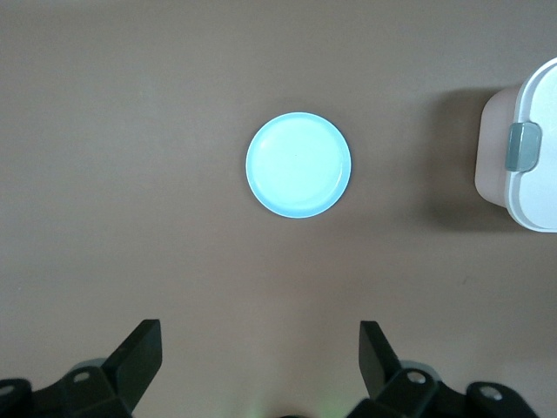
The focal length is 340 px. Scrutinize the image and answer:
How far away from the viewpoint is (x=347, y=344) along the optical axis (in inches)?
26.84

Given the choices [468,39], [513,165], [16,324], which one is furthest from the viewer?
[16,324]

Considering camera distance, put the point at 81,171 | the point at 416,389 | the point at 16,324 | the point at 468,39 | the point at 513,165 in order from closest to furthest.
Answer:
the point at 416,389
the point at 513,165
the point at 468,39
the point at 81,171
the point at 16,324

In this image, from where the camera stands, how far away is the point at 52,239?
2.134 ft

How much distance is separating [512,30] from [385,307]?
537 mm

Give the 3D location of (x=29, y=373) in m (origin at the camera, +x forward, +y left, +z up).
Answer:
(0.709, 0.533, -0.339)

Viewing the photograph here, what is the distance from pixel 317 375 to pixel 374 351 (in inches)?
25.25

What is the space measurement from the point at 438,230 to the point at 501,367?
32.8 centimetres

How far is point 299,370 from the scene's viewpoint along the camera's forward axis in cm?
69.5

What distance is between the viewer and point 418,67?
579 millimetres

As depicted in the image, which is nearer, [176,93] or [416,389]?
[416,389]

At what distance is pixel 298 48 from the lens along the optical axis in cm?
57.6

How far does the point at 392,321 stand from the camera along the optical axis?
67.1 cm

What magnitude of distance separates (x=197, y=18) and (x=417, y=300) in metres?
0.656

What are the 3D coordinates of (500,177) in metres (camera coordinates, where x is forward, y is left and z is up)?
(0.504, -0.331, 0.054)

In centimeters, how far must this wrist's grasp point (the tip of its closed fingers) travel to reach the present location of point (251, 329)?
54.6

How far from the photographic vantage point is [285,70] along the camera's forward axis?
0.583 meters

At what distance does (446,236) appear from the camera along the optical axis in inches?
25.00

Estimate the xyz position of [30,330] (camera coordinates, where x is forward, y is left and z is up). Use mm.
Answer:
(689, 516, -243)

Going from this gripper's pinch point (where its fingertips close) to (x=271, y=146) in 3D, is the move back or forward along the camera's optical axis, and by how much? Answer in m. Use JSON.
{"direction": "forward", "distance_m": 0.439}

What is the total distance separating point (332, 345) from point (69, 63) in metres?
0.721

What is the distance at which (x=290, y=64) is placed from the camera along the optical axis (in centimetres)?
58.2

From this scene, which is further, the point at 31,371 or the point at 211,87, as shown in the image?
the point at 31,371

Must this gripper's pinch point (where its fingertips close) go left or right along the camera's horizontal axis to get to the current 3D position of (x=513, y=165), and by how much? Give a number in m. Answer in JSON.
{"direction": "right", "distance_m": 0.327}

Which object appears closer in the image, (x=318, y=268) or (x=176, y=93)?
(x=176, y=93)

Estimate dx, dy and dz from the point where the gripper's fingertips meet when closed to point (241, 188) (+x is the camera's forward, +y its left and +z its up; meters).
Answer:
(0.461, 0.063, 0.107)

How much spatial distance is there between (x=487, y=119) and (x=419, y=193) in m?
0.162
